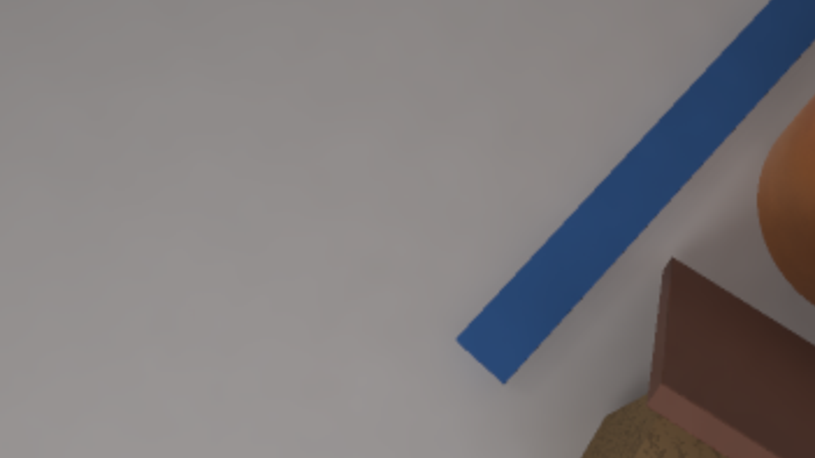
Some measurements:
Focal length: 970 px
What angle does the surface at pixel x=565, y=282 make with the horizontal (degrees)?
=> roughly 0°
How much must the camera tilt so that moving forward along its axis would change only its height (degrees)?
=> roughly 17°
